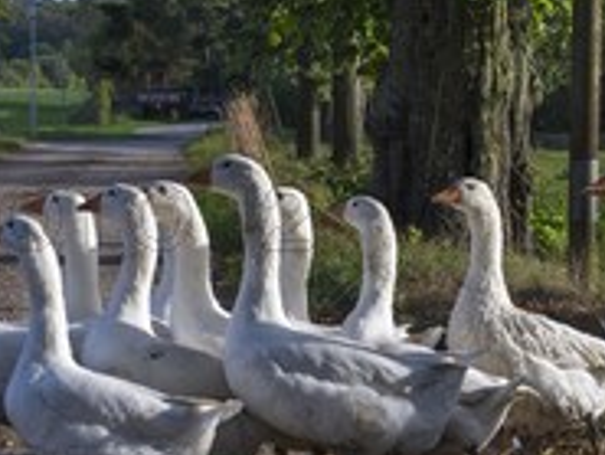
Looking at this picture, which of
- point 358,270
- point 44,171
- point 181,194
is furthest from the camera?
point 44,171

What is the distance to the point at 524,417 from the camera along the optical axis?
29.9 feet

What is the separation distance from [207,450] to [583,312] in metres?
5.09

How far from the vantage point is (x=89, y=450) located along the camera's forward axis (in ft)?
24.3

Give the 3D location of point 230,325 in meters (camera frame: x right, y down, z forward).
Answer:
(-0.31, 0.42, 8.12)

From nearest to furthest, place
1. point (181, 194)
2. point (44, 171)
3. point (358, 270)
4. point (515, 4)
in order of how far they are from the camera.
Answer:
point (181, 194) < point (358, 270) < point (515, 4) < point (44, 171)

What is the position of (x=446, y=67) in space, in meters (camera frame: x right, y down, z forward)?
(1.23, -1.38, 16.46)

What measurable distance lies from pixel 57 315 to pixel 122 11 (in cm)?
6532

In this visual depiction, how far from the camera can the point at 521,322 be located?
8.82m

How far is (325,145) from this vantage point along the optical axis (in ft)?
170

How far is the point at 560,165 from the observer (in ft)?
125

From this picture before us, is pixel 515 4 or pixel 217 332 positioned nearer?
pixel 217 332

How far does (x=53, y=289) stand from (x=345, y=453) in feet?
4.56

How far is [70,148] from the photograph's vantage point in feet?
164

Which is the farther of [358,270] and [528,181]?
[528,181]

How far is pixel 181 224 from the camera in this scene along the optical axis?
9.10 metres

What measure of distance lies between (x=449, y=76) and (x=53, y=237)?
681 centimetres

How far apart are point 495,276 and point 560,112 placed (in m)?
48.1

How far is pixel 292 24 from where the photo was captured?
1845 cm

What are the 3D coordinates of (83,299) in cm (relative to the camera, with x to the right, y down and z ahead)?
(-112, 37, 971)

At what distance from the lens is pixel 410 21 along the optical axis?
16.6 metres

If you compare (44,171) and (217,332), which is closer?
(217,332)

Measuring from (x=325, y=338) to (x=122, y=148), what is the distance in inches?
1658
